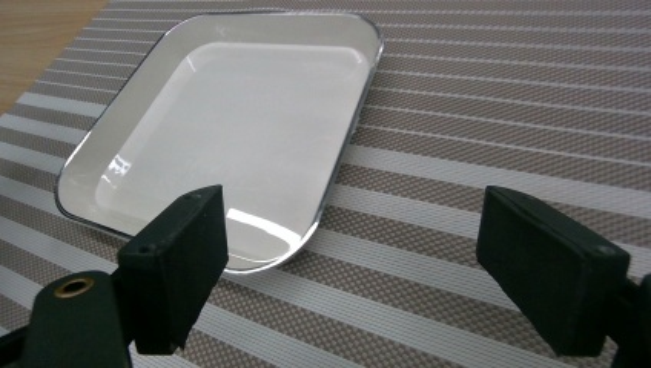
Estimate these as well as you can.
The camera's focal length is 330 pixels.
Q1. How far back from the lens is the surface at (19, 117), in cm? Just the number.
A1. 25.1

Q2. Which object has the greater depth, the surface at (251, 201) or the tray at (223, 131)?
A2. tray at (223, 131)

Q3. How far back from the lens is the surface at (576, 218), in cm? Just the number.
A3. 12.4

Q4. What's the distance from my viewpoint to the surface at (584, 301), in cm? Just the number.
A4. 6.3

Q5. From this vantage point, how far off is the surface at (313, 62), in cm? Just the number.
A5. 20.0

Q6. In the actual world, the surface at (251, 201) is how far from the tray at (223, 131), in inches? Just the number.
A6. 2.1

